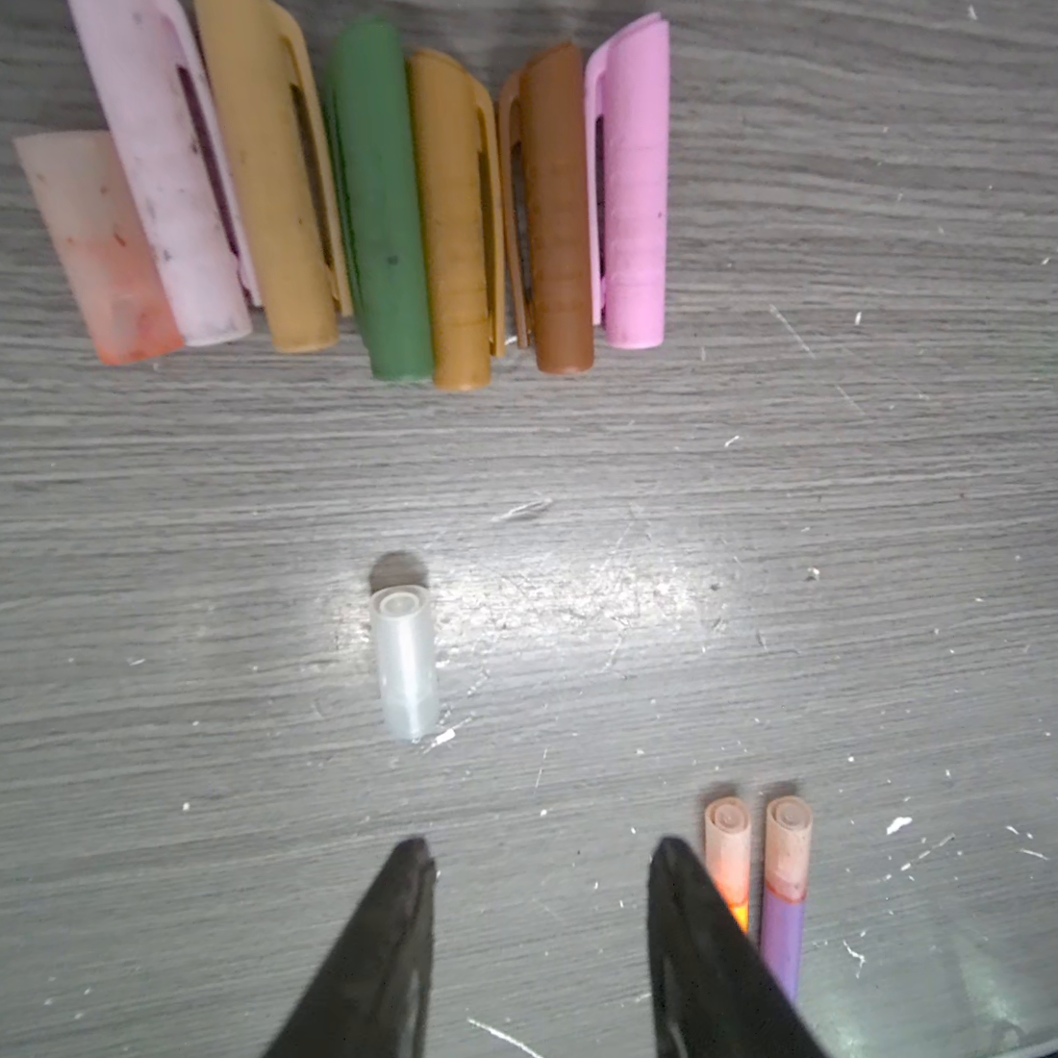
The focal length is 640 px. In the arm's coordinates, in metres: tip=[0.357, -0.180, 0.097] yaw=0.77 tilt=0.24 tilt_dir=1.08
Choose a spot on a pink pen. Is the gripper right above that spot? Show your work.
Pink pen: pixel (631, 71)
Spot straight below the gripper: (455, 587)
Gap right in the image ~ 0.036 m
Gap up in the image ~ 0.109 m
Image right, in the arm's axes = (cos(yaw), sin(yaw)) = (cos(0.77), sin(0.77)) = (0.718, 0.696)
Image up, in the arm's axes = (-sin(yaw), cos(yaw)) = (-0.696, 0.718)
Move = gap right * image right + gap up * image up = 0.036 * (0.718, 0.696) + 0.109 * (-0.696, 0.718) = (-0.050, 0.103) m
Goal = tip + move = (0.357, -0.180) + (-0.050, 0.103) = (0.307, -0.077) m
Length of the move = sqrt((-0.050)**2 + 0.103**2) = 0.114 m
Lined up (within 0.02 m)? 0.114 >= 0.02, so no
